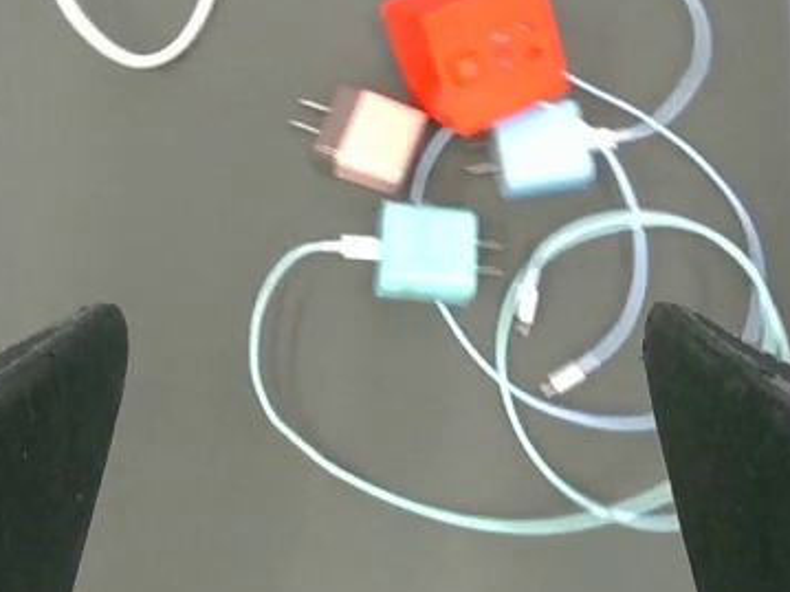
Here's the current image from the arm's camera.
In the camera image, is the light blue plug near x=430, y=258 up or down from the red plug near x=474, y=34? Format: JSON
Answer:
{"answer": "down"}
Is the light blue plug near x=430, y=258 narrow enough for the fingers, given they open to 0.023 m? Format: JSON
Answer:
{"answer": false}
